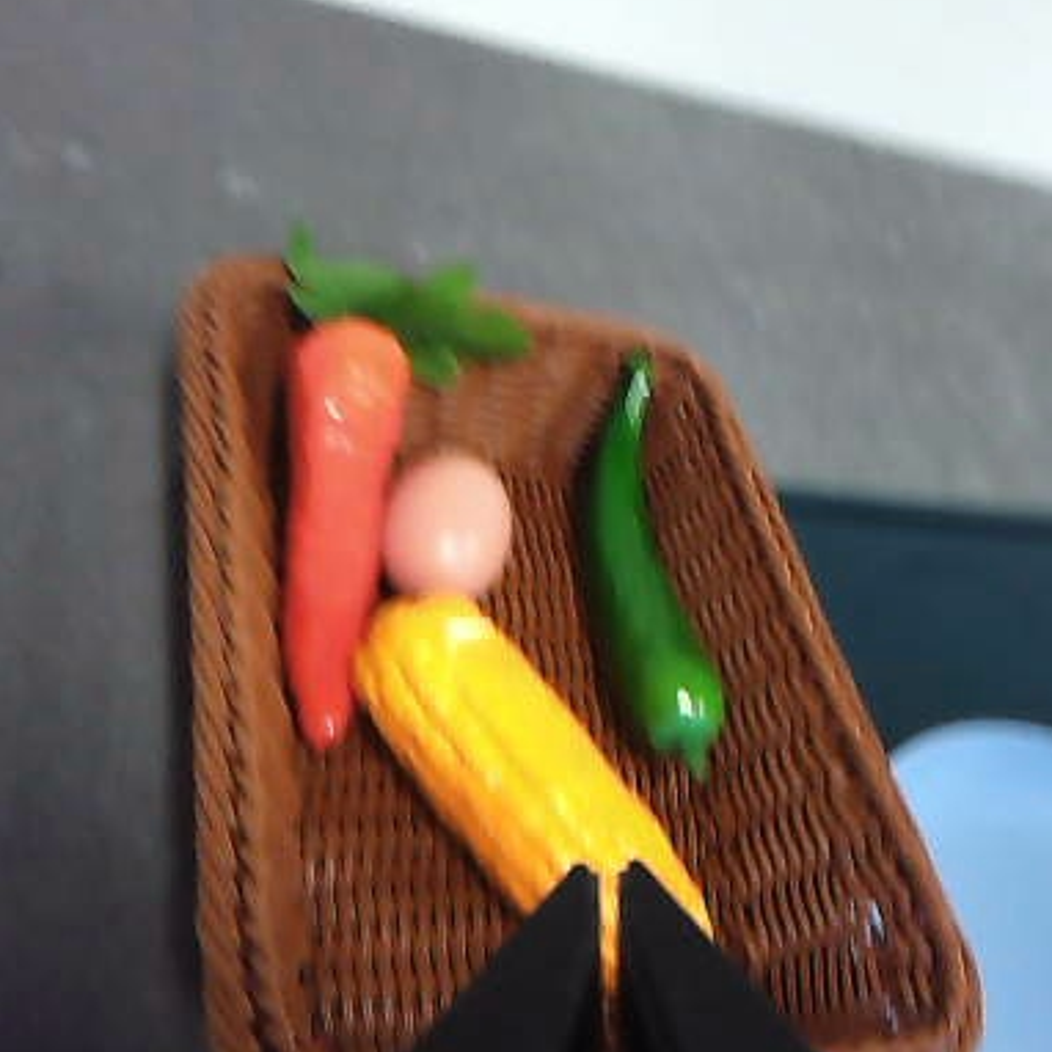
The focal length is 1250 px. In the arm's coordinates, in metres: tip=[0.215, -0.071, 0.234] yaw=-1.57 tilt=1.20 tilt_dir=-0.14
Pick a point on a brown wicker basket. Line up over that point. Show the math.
Brown wicker basket: pixel (811, 846)
Going straight down, the gripper lands: below the image
Error right in the image ≈ 0.125 m
Error up in the image ≈ 0.155 m
Image right, in the arm's axes = (cos(yaw), sin(yaw)) = (cos(-1.57), sin(-1.57)) = (0.001, -1.000)
Image up, in the arm's axes = (-sin(yaw), cos(yaw)) = (1.000, 0.001)
Move = error right × image right + error up × image up = 0.125 × (0.001, -1.000) + 0.155 × (1.000, 0.001) = (0.155, -0.125) m
New position = tip + move = (0.215, -0.071) + (0.155, -0.125) = (0.370, -0.196) m
Distance to move = √(0.155² + (-0.125)²) = 0.199 m
Lined up before the move (within 0.02 m)? 0.199 ≥ 0.02, so no
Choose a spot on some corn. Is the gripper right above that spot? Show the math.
Corn: pixel (502, 750)
Going straight down, the gripper lands: below the image
Error right in the image ≈ 0.023 m
Error up in the image ≈ 0.147 m
Image right, in the arm's axes = (cos(yaw), sin(yaw)) = (cos(-1.57), sin(-1.57)) = (0.001, -1.000)
Image up, in the arm's axes = (-sin(yaw), cos(yaw)) = (1.000, 0.001)
Move = error right × image right + error up × image up = 0.023 × (0.001, -1.000) + 0.147 × (1.000, 0.001) = (0.147, -0.023) m
New position = tip + move = (0.215, -0.071) + (0.147, -0.023) = (0.362, -0.094) m
Distance to move = √(0.147² + (-0.023)²) = 0.149 m
Lined up (within 0.02 m)? 0.149 ≥ 0.02, so no
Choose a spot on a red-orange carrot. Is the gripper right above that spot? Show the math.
Red-orange carrot: pixel (337, 519)
Going straight down, the gripper lands: below the image
Error right in the image ≈ -0.033 m
Error up in the image ≈ 0.223 m
Image right, in the arm's axes = (cos(yaw), sin(yaw)) = (cos(-1.57), sin(-1.57)) = (0.001, -1.000)
Image up, in the arm's axes = (-sin(yaw), cos(yaw)) = (1.000, 0.001)
Move = error right × image right + error up × image up = -0.033 × (0.001, -1.000) + 0.223 × (1.000, 0.001) = (0.223, 0.033) m
New position = tip + move = (0.215, -0.071) + (0.223, 0.033) = (0.438, -0.038) m
Distance to move = √(0.223² + 0.033²) = 0.225 m
Lined up (within 0.02 m)? 0.225 ≥ 0.02, so no
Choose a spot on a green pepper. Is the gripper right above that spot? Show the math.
Green pepper: pixel (645, 609)
Going straight down, the gripper lands: below the image
Error right in the image ≈ 0.071 m
Error up in the image ≈ 0.231 m
Image right, in the arm's axes = (cos(yaw), sin(yaw)) = (cos(-1.57), sin(-1.57)) = (0.001, -1.000)
Image up, in the arm's axes = (-sin(yaw), cos(yaw)) = (1.000, 0.001)
Move = error right × image right + error up × image up = 0.071 × (0.001, -1.000) + 0.231 × (1.000, 0.001) = (0.231, -0.071) m
New position = tip + move = (0.215, -0.071) + (0.231, -0.071) = (0.446, -0.142) m
Distance to move = √(0.231² + (-0.071)²) = 0.242 m
Lined up (within 0.02 m)? 0.242 ≥ 0.02, so no
